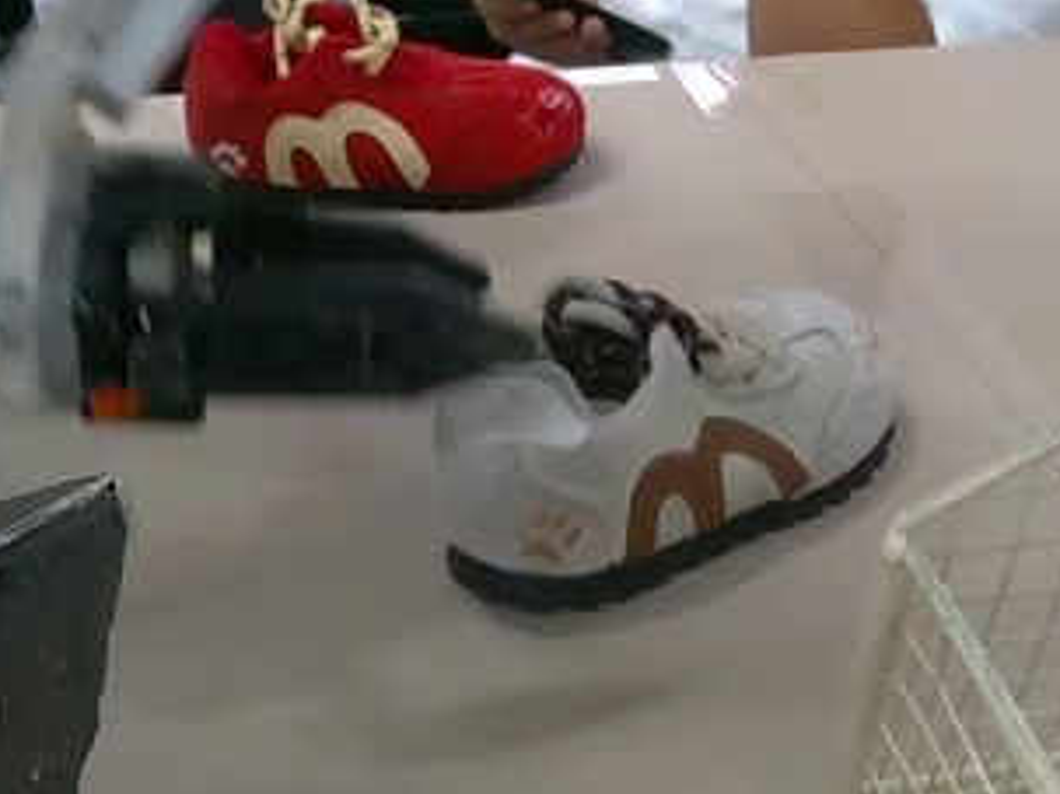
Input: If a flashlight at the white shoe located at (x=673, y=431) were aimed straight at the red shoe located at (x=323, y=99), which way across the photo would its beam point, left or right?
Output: Left.
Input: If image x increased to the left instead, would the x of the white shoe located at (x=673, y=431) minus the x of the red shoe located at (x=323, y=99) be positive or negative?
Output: Negative.
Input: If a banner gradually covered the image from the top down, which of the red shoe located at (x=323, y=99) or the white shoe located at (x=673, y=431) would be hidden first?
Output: The red shoe.
